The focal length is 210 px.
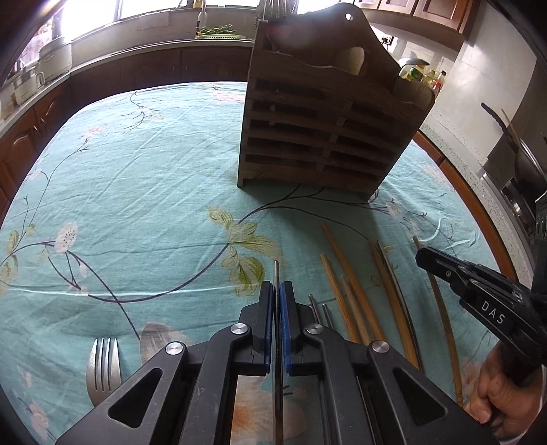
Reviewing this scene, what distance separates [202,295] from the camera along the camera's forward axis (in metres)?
0.126

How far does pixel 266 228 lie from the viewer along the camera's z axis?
166mm

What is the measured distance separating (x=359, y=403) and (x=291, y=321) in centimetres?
4.6

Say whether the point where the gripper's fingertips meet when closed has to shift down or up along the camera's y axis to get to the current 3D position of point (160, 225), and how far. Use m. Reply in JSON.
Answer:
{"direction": "up", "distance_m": 0.042}

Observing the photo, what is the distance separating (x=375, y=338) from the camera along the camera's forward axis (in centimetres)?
13.2

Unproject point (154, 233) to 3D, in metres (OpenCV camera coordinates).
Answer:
(-0.091, 0.000, 0.141)

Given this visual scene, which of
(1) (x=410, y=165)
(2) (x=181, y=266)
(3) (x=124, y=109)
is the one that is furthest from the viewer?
(1) (x=410, y=165)

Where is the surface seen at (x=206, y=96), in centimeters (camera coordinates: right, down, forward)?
(-11.8, -23.0, 28.9)

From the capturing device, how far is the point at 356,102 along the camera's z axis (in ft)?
0.405

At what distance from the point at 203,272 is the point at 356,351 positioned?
0.105 m

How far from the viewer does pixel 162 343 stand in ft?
0.334

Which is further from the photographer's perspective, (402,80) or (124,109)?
(124,109)

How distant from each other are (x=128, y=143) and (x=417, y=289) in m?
0.349

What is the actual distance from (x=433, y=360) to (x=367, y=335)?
8.4cm

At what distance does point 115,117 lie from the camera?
8.81 inches

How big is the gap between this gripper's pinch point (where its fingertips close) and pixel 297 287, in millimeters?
20

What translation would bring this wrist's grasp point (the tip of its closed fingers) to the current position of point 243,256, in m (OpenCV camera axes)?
(-0.023, -0.019, 0.018)

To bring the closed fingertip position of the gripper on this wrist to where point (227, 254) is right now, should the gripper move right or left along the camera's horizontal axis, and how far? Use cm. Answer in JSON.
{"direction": "left", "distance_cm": 3.4}

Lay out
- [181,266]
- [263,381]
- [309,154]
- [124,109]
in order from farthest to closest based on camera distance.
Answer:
[124,109] > [309,154] > [181,266] > [263,381]

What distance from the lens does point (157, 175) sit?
6.81 inches

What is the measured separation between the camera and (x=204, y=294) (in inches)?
4.97

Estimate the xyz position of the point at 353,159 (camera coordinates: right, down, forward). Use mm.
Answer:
(68, -66, 171)

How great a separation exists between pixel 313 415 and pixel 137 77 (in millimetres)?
1279

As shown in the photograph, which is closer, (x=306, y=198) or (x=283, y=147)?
(x=283, y=147)

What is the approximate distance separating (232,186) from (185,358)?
149mm

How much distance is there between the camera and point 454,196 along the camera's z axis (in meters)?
0.305

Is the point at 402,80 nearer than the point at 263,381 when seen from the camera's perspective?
No
